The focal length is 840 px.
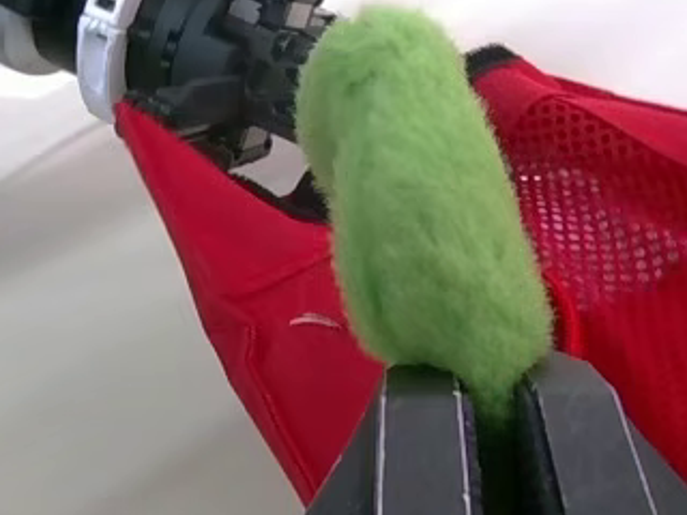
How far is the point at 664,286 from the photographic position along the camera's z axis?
18.4 centimetres

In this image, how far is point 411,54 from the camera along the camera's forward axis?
0.10 m

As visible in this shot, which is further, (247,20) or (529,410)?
(247,20)

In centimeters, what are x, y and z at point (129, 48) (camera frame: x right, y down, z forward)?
(-5.8, -5.7, 23.8)

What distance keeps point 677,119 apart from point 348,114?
14.7cm

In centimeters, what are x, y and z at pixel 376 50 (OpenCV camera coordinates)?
(0.4, -2.3, 9.5)

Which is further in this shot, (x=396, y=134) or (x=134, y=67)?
(x=134, y=67)

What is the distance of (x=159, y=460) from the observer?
0.633 feet

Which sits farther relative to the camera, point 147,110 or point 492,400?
point 147,110

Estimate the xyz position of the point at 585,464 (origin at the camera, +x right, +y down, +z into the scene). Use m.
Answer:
(0.020, 0.017, 0.067)

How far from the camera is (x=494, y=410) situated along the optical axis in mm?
80

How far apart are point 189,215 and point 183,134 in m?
0.05

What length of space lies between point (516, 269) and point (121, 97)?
18.3 cm

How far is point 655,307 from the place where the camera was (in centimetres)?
18.0

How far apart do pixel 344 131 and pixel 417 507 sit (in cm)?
4.7

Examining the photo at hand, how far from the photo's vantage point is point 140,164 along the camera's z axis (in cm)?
19.7

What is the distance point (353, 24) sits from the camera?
3.90 inches

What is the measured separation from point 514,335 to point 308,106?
0.04 meters

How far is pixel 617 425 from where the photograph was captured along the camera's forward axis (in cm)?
7.2

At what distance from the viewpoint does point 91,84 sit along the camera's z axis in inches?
9.42

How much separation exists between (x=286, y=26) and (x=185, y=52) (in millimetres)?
28
